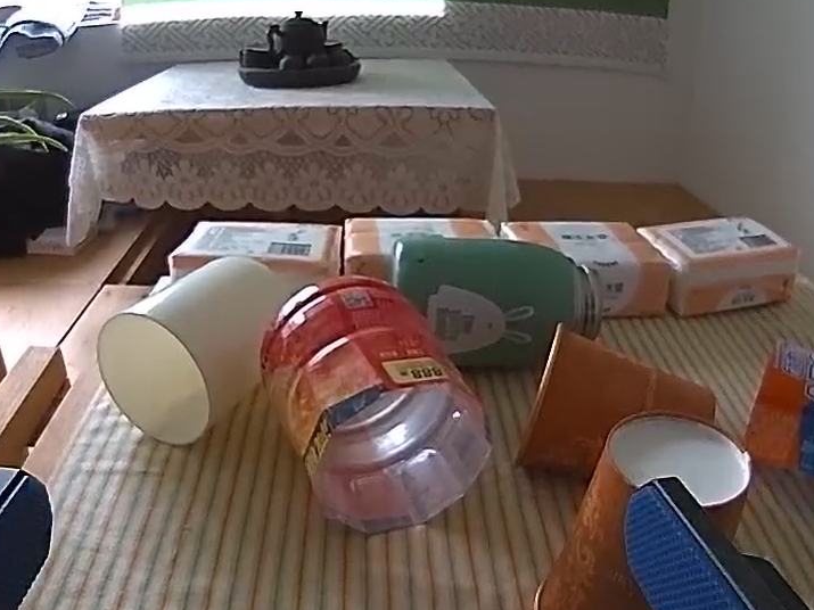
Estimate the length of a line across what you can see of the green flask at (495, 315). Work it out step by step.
Actual size ≈ 7.3 cm
Edges: (494, 365), (498, 239)
Apparent size = √((498 − 494)² + (365 − 239)²) = 126 px
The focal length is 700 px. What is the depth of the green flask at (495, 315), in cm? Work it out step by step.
Depth = focal length × actual size ÷ apparent size = 700 × 7.3 ÷ 126 = 40.6 cm
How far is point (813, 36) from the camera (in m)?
1.161
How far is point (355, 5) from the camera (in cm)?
171.6
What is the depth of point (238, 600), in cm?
25.9
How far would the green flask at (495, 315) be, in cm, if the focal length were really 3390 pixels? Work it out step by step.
Depth = focal length × actual size ÷ apparent size = 3390 × 7.3 ÷ 126 = 196.4 cm
